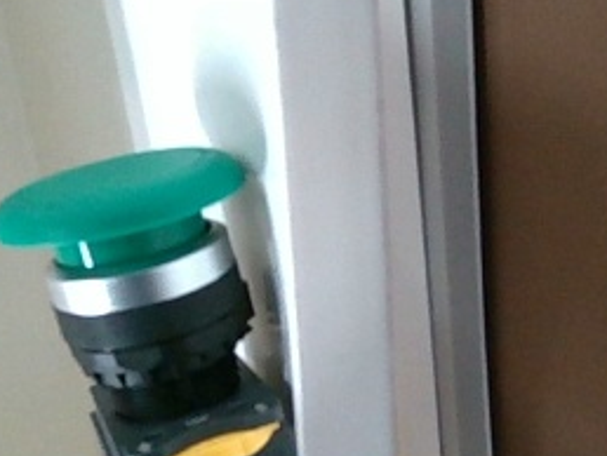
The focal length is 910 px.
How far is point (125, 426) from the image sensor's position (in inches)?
5.70

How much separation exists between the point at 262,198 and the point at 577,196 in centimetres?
8.2

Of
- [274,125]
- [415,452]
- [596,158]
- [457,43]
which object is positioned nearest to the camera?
[274,125]

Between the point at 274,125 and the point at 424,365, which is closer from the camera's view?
the point at 274,125

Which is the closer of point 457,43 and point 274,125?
point 274,125

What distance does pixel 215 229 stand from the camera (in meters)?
0.147

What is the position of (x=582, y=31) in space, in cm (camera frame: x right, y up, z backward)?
(5.9, 4.1, -18.9)

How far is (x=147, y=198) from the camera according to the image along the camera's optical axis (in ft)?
0.454

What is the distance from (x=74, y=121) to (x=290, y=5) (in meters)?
0.199

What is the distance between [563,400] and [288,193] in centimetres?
14.0

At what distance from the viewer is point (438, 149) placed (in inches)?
9.07

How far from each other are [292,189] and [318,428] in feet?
0.101

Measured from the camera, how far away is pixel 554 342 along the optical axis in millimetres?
220

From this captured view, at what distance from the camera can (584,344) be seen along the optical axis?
0.680 feet

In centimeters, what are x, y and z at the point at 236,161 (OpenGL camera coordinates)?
(-1.0, 1.1, -15.4)

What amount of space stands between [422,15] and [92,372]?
12.5cm

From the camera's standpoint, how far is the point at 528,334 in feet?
0.756

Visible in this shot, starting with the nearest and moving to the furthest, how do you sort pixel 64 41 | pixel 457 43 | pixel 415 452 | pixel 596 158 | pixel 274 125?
pixel 274 125, pixel 596 158, pixel 457 43, pixel 415 452, pixel 64 41

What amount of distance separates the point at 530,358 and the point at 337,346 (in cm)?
13.4

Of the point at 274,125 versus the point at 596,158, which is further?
the point at 596,158

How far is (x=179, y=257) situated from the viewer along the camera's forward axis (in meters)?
0.139

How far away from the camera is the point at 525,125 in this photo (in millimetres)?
216

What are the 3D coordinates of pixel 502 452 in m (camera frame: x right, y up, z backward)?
(0.058, -0.065, -0.256)
